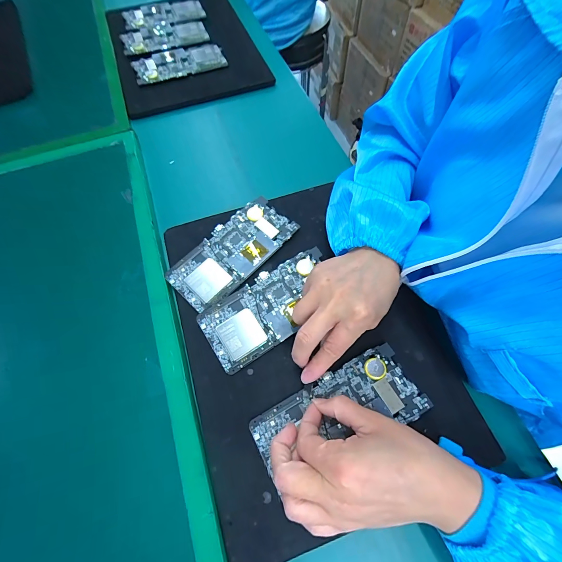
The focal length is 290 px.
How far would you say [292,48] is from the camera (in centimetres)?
95.6

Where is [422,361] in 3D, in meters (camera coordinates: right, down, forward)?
(0.144, 0.082, 0.295)

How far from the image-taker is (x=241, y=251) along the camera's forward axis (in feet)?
1.117

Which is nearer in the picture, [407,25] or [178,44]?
[178,44]

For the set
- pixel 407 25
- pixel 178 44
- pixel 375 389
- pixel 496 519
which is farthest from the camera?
pixel 407 25

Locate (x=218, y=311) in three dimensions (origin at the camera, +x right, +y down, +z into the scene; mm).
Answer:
(-67, 32, 309)

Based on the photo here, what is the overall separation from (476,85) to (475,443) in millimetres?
299

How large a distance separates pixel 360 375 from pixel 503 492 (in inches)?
4.89

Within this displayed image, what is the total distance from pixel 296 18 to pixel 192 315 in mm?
1016

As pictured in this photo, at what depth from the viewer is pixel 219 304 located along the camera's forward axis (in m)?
0.311

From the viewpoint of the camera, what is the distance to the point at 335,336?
0.851 feet

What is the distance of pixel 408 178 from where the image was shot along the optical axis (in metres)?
0.332

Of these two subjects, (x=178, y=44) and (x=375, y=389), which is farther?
(x=178, y=44)

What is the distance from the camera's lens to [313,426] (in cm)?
24.5

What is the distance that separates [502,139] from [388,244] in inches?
4.38

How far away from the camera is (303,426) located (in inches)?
9.66

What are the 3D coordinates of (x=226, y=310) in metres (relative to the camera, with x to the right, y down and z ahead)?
(-0.058, 0.031, 0.311)

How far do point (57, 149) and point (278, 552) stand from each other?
0.547 meters

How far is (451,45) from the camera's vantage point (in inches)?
9.41

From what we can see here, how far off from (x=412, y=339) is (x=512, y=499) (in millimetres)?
140

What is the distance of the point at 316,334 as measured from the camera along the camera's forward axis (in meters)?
0.251

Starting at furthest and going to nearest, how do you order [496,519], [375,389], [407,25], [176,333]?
[407,25] > [176,333] > [375,389] > [496,519]

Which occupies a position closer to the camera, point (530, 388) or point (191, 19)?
point (530, 388)
